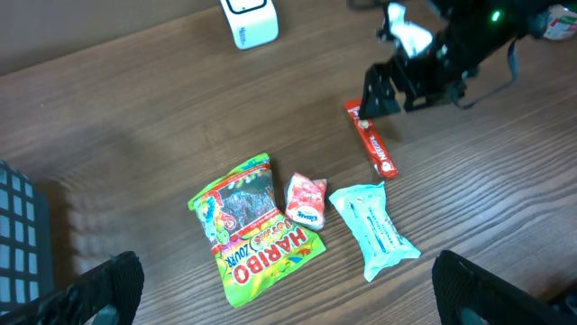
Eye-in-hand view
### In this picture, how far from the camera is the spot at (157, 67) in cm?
About 56.3 cm from the camera.

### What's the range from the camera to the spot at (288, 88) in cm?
Its depth is about 53.2 cm.

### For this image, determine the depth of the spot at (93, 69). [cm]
I'd estimate 56.4 cm.

